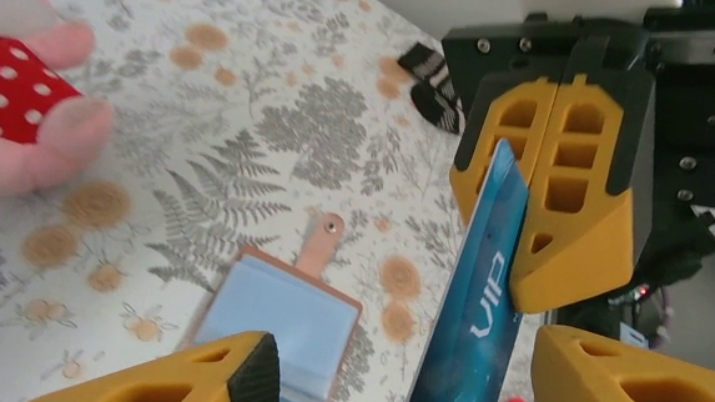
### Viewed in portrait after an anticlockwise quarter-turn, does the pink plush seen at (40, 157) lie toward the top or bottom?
bottom

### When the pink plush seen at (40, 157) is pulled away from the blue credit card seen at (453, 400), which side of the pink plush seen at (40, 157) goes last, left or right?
right

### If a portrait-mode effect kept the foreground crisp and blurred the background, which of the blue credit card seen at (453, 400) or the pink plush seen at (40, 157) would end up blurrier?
the pink plush

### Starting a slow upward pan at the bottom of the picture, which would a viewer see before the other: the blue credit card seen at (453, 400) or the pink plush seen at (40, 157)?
the blue credit card

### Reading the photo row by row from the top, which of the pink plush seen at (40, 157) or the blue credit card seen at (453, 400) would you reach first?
the pink plush

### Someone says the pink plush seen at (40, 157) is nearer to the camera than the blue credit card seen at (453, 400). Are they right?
no

